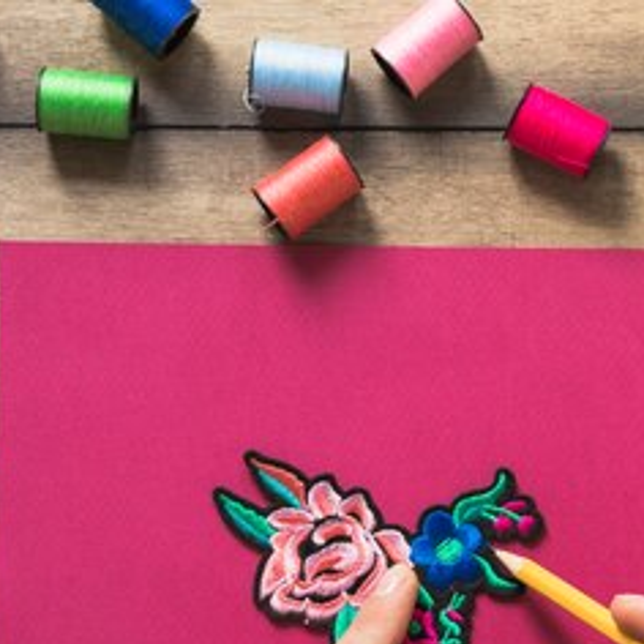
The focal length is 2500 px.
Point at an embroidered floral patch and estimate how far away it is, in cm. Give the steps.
Position in the image: (364, 549)
Edge pixels: (227, 525), (519, 585)
Apparent span = √((519 - 227)² + (585 - 525)²) = 298 px
Real span ≈ 9.5 cm
Distance = focal length × real span / apparent span = 2500 × 9.5 / 298 = 79.7 cm
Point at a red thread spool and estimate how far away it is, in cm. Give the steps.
Position in the image: (309, 186)
Edge pixels: (268, 216), (350, 162)
Apparent span = √((350 - 268)² + (216 - 162)²) = 98 px
Real span ≈ 3.1 cm
Distance = focal length × real span / apparent span = 2500 × 3.1 / 98 = 79.1 cm
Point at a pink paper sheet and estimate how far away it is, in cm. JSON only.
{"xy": [416, 435], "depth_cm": 79.6}
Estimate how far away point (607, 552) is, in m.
0.795
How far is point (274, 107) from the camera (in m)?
0.795
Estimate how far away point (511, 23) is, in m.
0.800
